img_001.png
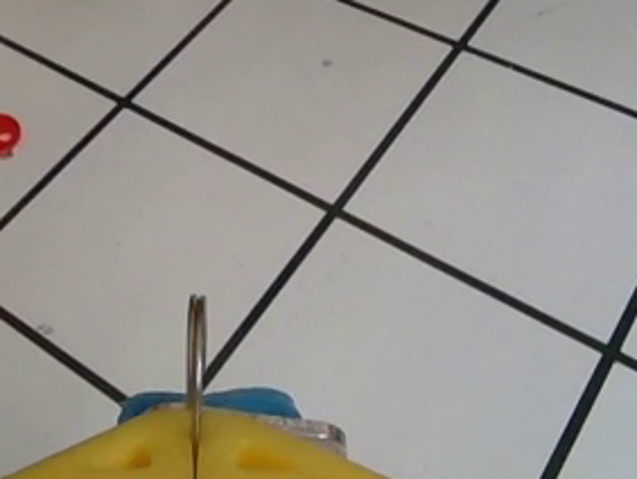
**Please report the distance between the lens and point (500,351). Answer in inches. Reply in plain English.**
11.8 inches from the camera.

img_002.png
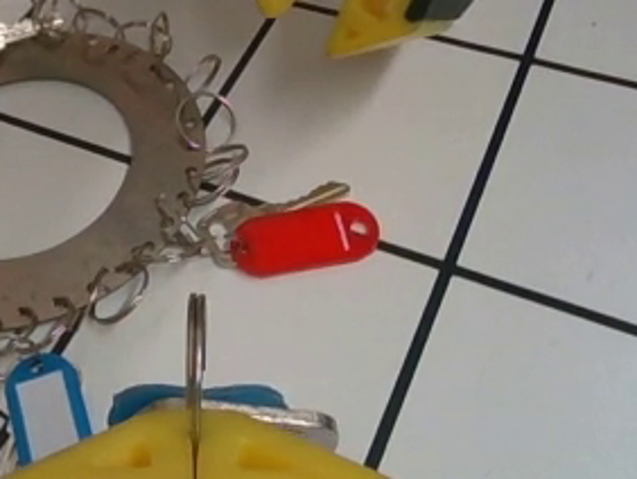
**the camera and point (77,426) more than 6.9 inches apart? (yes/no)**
yes

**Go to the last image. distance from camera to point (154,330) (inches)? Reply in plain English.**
Maybe 11.0 inches.

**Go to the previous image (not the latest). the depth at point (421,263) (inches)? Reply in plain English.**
Roughly 12.5 inches from the viewpoint.

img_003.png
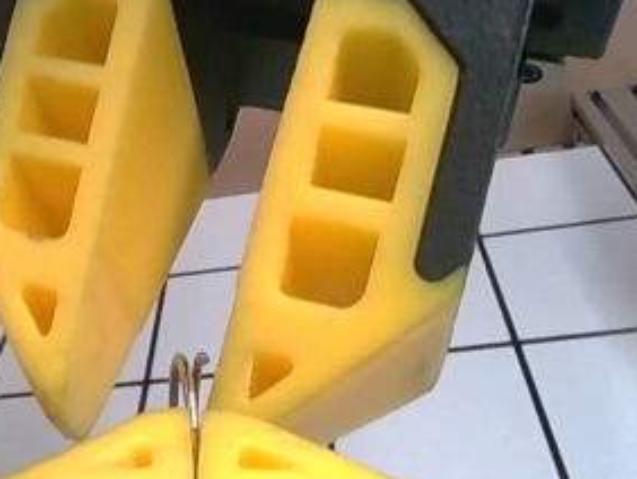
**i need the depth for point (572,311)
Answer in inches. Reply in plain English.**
Estimated at 20.2 inches.

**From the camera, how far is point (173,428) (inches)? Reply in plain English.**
Depth: 3.4 inches.

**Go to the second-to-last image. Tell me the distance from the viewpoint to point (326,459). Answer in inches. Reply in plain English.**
3.3 inches from the camera.

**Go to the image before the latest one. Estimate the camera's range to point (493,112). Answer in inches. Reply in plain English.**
That's 13.0 inches.

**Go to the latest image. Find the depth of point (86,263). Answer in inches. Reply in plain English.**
It's 4.4 inches away.

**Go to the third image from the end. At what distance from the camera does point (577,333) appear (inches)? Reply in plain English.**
12.0 inches.

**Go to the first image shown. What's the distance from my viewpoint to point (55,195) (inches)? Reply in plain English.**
About 13.0 inches.

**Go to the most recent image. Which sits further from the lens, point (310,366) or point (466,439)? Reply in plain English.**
Point (466,439), by depth.

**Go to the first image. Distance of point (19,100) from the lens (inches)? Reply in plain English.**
Close to 14.1 inches.

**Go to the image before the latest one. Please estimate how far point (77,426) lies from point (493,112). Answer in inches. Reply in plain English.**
Estimated: 7.1 inches.

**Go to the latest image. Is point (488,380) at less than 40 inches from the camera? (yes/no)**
yes

